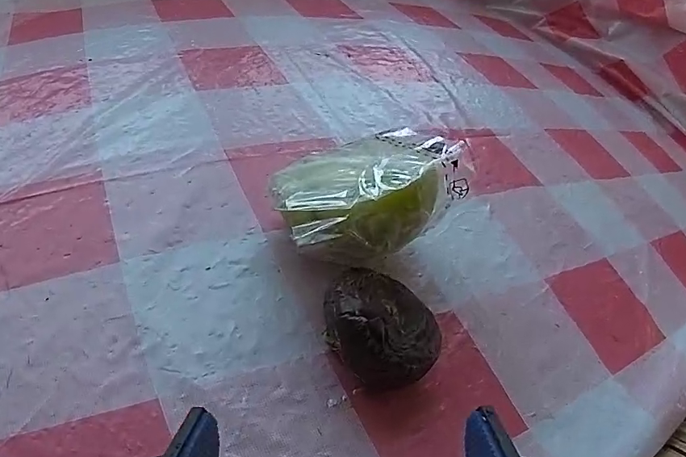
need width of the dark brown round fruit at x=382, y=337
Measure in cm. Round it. 4 centimeters
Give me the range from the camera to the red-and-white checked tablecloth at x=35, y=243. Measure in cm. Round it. 16 centimeters
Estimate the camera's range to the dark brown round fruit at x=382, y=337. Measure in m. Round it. 0.14 meters
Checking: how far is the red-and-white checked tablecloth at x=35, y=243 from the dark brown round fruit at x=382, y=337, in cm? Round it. 13 centimeters
